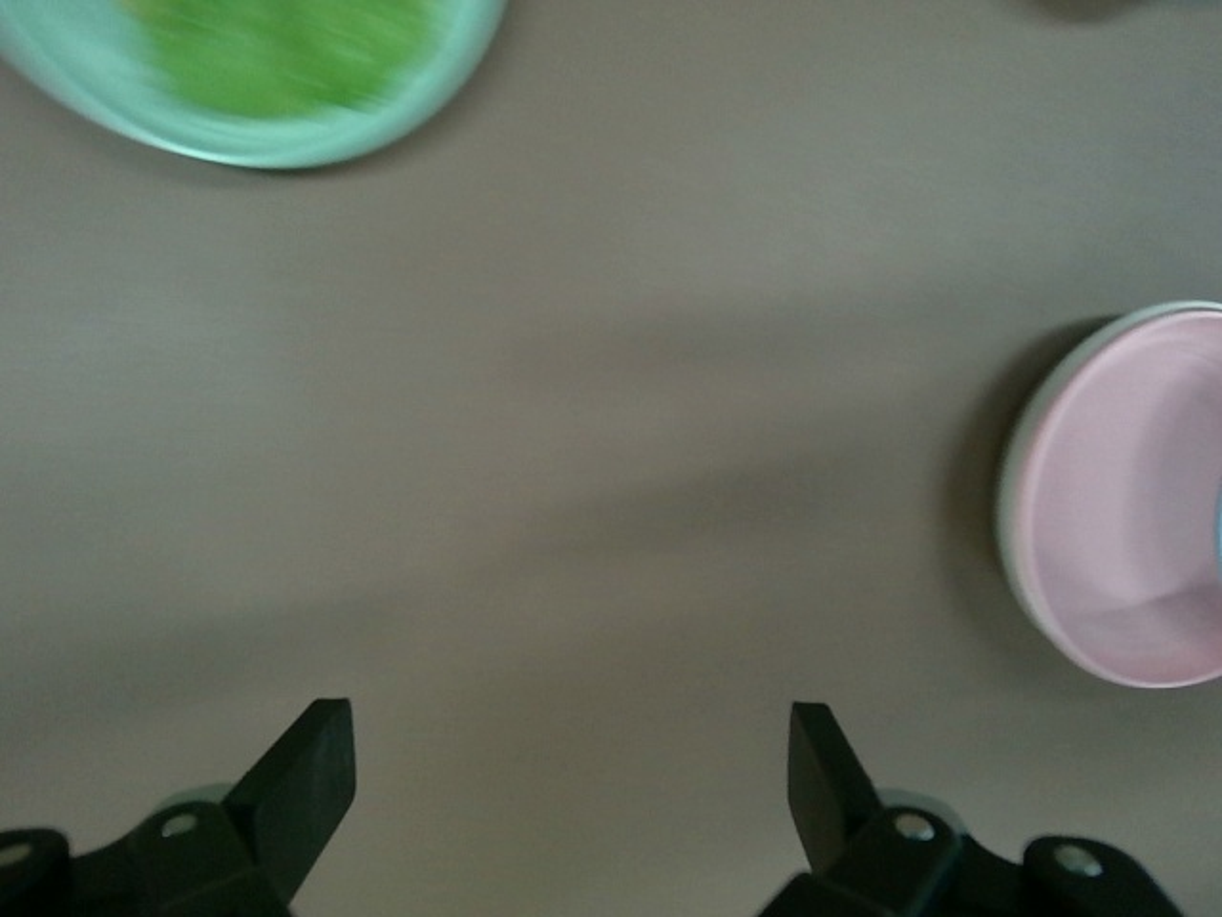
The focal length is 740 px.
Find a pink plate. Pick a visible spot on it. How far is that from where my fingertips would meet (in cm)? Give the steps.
Where the fingertips would meet: at (570, 746), depth ≈ 16.4 cm
Pink plate: at (1114, 459), depth ≈ 39.9 cm
Ahead = object depth - fingertip depth = 39.9 - 16.4 = 23.5 cm
Right of the fingertips ≈ 28.0 cm
Down from the fingertips ≈ -6.6 cm
Total distance = √(ahead² + right² + down²) = √(23.5² + 28.0² + (-6.6)²) = 37.1 cm
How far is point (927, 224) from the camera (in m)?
0.370
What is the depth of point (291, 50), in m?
0.287
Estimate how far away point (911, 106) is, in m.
0.358
